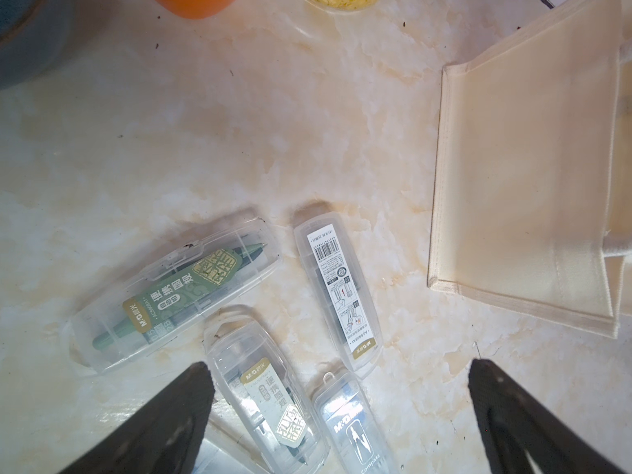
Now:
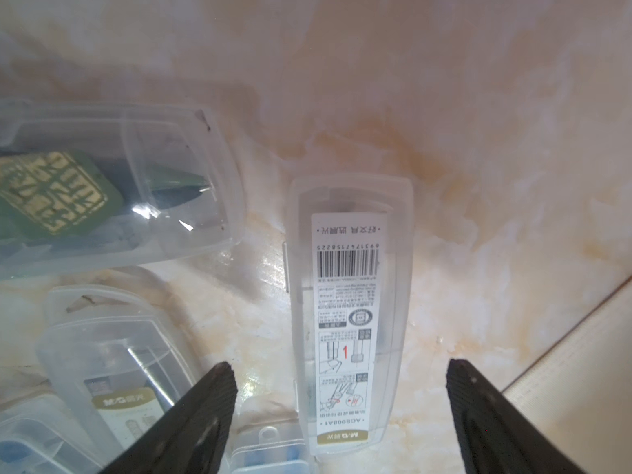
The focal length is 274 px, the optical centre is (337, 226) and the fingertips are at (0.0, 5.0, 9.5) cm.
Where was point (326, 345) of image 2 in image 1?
[334, 292]
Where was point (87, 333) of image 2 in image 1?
[225, 344]
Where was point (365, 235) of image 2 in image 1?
[328, 235]
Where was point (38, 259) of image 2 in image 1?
[210, 302]
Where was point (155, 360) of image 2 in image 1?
[264, 341]
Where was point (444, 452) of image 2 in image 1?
[426, 354]
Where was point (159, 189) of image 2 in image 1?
[251, 253]
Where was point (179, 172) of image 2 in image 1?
[255, 244]
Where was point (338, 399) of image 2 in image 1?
[351, 322]
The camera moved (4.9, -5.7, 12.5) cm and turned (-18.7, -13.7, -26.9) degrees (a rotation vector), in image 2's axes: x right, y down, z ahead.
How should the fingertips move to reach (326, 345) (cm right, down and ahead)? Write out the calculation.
In image 1: (334, 292)
Lens distortion: small
With the camera's turn undone = (334, 292) rotated by (18.7, 13.7, 26.9) degrees = (389, 211)
Shift in y = 211 − 345 = -134 px
Pixels from centre = 211 − 226 = -15 px
Depth = (focal length × move down − pixels from centre × move ahead) / shift = (274 × (-5.7) − (-15) × 12.5) / (-134) = (-1561.8 − (-187.5)) / (-134) = -1374.3 / (-134) = 10.3 cm
Right of the camera ≈ -0.4 cm
Down from the camera ≈ 4.2 cm
From the fingertips = (right, down, depth) − fingertips = (-0.4, 4.2, 10.3) − (0.0, 5.0, 9.5) = (-0.4, -0.8, 0.8) cm
If I closed now, would that point be between the fingertips? maybe
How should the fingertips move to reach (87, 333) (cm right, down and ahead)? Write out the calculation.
In image 1: (225, 344)
Lens distortion: small
With the camera's turn undone = (225, 344) rotated by (18.7, 13.7, 26.9) degrees = (282, 206)
Shift in x = 282 − 87 = 195 px
Pixels from centre = 282 − 337 = -55 px
Depth = (focal length × move right − pixels from centre × move ahead) / shift = (274 × 4.9 − (-55) × 12.5) / 195 = (1342.6 − (-687.5)) / 195 = 2030.1 / 195 = 10.4 cm
Right of the camera ≈ -9.5 cm
Down from the camera ≈ 3.8 cm
From the fingertips = (right, down, depth) − fingertips = (-9.5, 3.8, 10.4) − (0.0, 5.0, 9.5) = (-9.5, -1.2, 0.9) cm
If I closed now, would that point be between the fingertips? no
